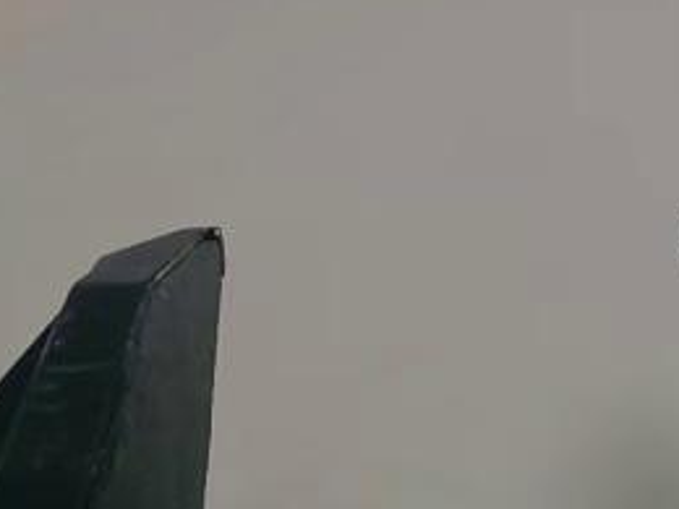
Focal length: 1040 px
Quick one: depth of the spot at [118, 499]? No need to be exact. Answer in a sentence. The spot at [118, 499] lies at roughly 7 centimeters from the camera.
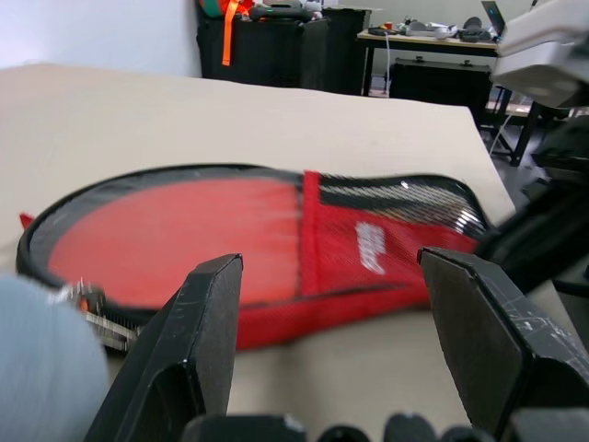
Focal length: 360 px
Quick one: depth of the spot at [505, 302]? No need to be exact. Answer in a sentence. The spot at [505, 302] lies at roughly 7 centimeters from the camera.
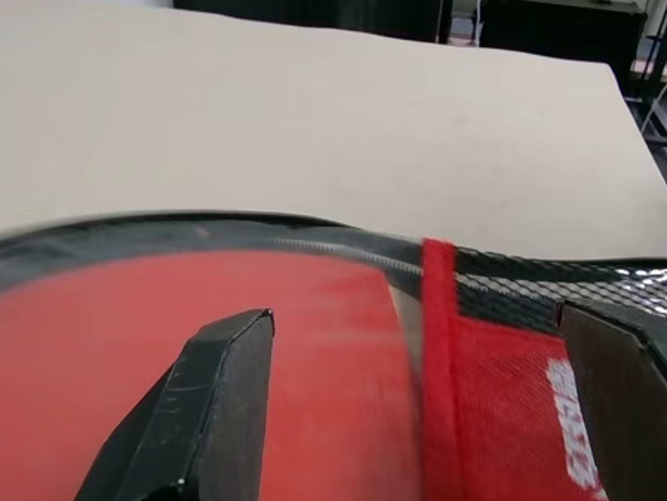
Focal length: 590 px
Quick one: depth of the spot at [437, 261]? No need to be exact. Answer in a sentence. The spot at [437, 261] lies at roughly 23 centimeters from the camera.
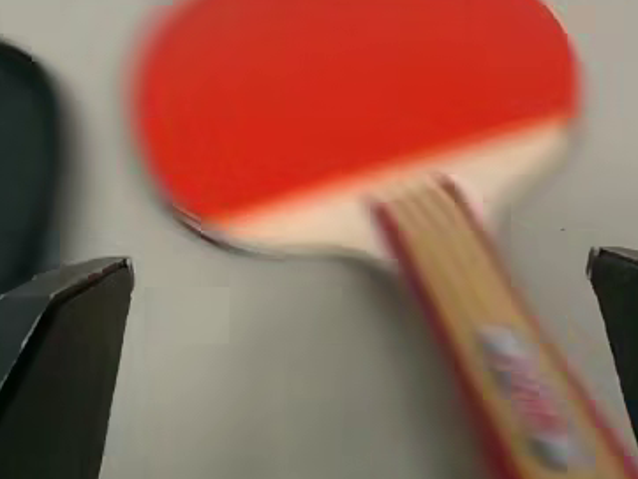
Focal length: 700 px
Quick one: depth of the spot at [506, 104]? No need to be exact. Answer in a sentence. The spot at [506, 104] lies at roughly 21 centimeters from the camera.
